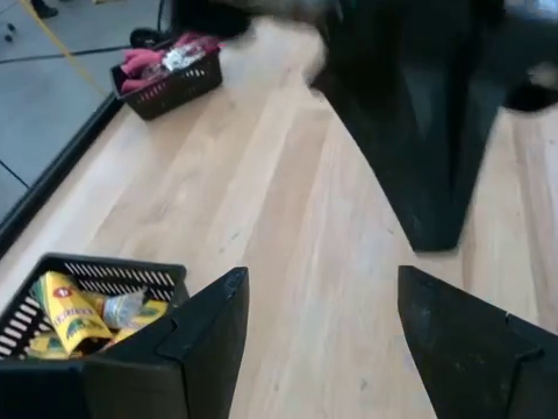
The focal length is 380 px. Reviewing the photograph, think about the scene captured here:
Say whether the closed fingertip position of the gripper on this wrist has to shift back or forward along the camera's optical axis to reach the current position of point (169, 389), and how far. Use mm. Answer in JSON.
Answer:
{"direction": "back", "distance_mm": 55}

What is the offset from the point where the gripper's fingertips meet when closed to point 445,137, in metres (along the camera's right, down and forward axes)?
(0.039, -0.042, 0.006)

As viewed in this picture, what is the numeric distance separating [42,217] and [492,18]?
20.07 inches

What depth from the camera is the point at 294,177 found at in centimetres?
40.0

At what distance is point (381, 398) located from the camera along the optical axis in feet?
0.804

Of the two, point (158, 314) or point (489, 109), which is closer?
point (489, 109)

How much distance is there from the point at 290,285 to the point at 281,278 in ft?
0.034

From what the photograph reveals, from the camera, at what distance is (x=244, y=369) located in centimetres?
28.1

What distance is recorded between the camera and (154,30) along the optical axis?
685 mm

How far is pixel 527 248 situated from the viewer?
284 mm

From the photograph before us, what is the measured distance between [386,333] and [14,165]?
271.7 cm

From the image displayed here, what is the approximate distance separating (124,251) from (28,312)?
98 mm

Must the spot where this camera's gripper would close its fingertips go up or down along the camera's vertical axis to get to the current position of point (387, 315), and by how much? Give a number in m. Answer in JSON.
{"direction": "down", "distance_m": 0.059}

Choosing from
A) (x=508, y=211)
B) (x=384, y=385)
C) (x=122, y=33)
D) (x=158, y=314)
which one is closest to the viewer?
(x=384, y=385)

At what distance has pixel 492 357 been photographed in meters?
0.063

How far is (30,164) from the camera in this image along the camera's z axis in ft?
7.579

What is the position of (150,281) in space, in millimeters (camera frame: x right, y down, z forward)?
(-105, 59, 310)

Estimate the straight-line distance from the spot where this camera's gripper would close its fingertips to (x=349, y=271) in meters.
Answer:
0.210

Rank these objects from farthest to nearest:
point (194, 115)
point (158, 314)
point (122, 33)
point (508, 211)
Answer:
point (122, 33), point (194, 115), point (508, 211), point (158, 314)

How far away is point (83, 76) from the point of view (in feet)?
9.779

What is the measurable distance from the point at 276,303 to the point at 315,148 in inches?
7.38

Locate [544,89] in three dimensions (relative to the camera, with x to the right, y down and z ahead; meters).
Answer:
(0.126, -0.057, 0.175)

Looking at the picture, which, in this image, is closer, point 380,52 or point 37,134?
point 380,52

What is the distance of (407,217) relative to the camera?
123mm

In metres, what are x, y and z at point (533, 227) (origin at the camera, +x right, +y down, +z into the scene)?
(0.203, 0.014, 0.294)

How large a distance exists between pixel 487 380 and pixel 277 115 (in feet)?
1.456

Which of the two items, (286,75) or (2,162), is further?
(2,162)
